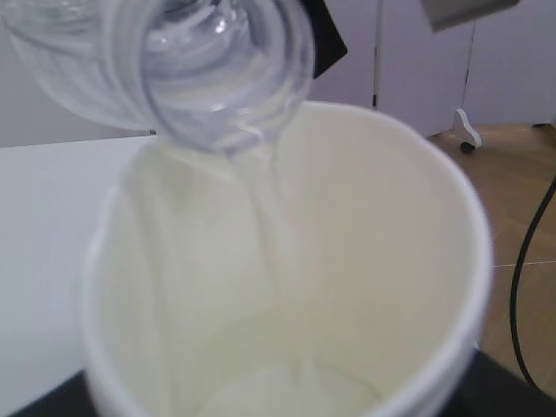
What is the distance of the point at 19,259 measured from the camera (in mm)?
395

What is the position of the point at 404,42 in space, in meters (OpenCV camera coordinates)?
(0.456, -0.597, 1.732)

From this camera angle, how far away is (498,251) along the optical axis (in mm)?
1501

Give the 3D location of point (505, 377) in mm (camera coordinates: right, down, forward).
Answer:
(37, 28, 80)

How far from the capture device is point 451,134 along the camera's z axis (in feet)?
6.97

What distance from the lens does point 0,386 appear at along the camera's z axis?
295 mm

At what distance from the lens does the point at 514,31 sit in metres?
1.83

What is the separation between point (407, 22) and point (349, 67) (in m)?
0.26

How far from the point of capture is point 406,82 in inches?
72.31

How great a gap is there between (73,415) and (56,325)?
0.29 metres

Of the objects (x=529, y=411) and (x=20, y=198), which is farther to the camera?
(x=20, y=198)

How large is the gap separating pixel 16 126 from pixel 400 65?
1358 mm

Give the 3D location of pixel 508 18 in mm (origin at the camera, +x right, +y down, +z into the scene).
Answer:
(860, -710, 1796)

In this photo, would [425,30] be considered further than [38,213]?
Yes

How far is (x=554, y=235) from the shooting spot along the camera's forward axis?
153.0 centimetres

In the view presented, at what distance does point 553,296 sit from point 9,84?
1379 millimetres

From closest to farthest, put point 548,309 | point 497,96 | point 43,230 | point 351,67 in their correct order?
point 43,230
point 548,309
point 351,67
point 497,96

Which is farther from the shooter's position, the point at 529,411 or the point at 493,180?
the point at 493,180

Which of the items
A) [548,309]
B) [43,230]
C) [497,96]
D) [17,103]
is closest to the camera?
[43,230]

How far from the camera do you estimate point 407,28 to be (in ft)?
5.59

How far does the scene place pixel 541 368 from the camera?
1.14 metres

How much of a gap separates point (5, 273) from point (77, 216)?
0.261 feet

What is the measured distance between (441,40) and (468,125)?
426 millimetres
